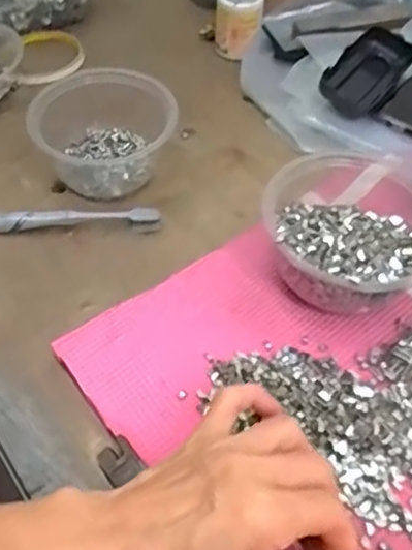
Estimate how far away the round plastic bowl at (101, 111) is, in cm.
53.1
